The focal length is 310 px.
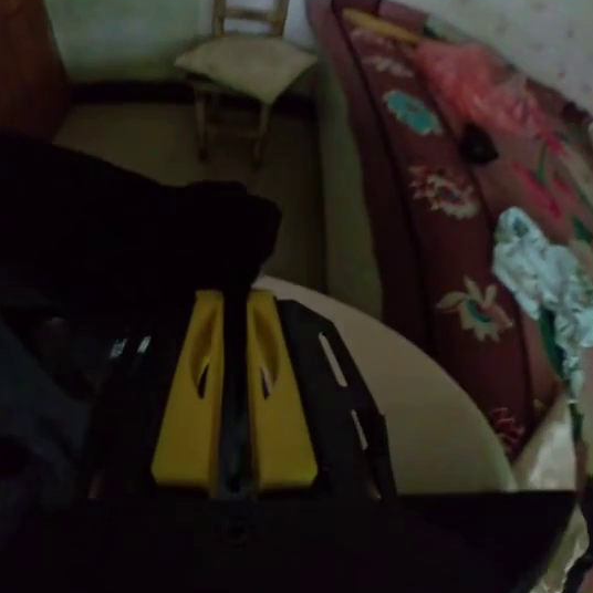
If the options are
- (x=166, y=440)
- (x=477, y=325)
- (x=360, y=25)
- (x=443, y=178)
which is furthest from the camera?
(x=360, y=25)

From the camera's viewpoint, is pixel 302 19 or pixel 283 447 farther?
pixel 302 19

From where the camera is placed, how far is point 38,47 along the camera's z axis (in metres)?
0.832

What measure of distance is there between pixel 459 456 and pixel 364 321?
0.605 feet

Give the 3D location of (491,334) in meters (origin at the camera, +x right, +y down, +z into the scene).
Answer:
(0.318, 0.060, 0.463)

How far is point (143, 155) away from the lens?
1.218 metres

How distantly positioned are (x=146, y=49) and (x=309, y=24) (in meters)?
0.783

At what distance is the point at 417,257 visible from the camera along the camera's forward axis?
1.776 ft

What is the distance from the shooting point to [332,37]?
91.5cm

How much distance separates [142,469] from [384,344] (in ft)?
1.117

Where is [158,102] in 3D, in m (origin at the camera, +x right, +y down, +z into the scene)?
(-0.692, -1.052, 1.373)

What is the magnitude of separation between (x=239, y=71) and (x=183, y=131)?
547 millimetres

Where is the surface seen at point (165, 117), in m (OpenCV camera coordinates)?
(-0.627, -0.914, 1.334)

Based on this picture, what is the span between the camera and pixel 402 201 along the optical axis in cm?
60.3

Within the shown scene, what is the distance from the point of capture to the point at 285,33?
110.9 centimetres

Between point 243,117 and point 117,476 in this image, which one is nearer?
point 117,476

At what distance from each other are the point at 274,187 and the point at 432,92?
28.06 inches

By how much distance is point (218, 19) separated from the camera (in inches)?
37.62

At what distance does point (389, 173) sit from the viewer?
64.5 centimetres

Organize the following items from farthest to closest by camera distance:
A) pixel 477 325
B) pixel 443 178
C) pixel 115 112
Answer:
1. pixel 115 112
2. pixel 443 178
3. pixel 477 325

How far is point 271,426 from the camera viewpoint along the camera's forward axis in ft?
0.232

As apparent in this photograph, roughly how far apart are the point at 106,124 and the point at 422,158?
4.915 feet

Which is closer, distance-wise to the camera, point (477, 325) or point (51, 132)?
point (477, 325)
